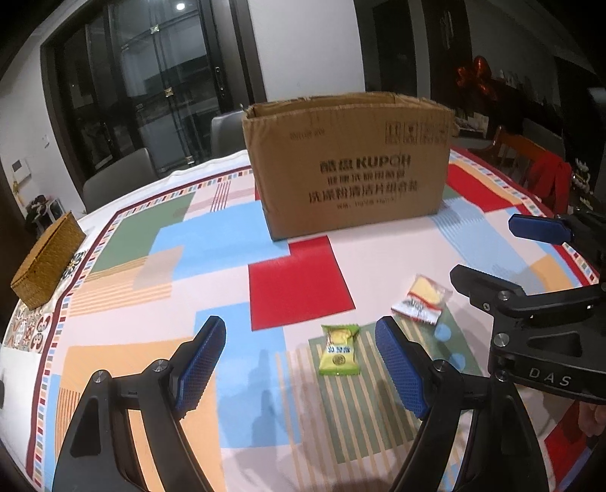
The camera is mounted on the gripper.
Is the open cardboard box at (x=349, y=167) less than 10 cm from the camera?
no
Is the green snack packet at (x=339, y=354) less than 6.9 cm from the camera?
no
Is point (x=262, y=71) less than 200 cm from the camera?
yes
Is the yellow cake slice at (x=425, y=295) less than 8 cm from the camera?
no
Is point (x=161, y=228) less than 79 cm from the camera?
yes
